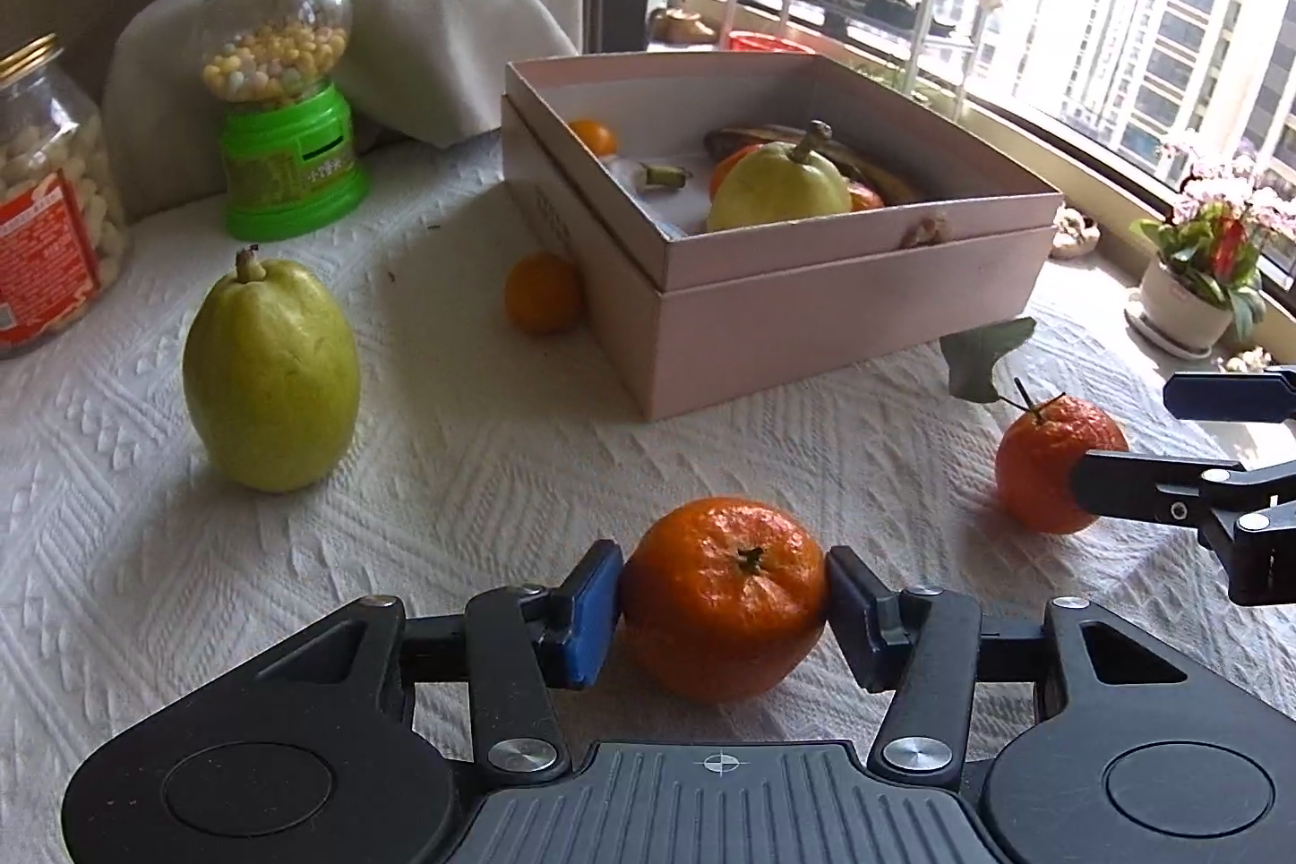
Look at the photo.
Input: Does sliding the loose pear across to the green candy dispenser bring it closer to the camera or take it farther from the camera?
Output: Farther.
Input: in this photo, which way does the small mandarin have to slide to end up at the pink box near (807, 310): right or left?
Output: Right.
Input: In the image, to move the pink box near (807, 310) to the green candy dispenser, is the direction down or up?
Output: Up.
Input: To get to the green candy dispenser, does the loose pear need to travel up or down in the frame?
Output: Up.
Input: If the gripper picked up the loose pear, would it bring it closer to the camera or farther from the camera to place it at the flower pot near (1183, 310)?
Output: Farther.
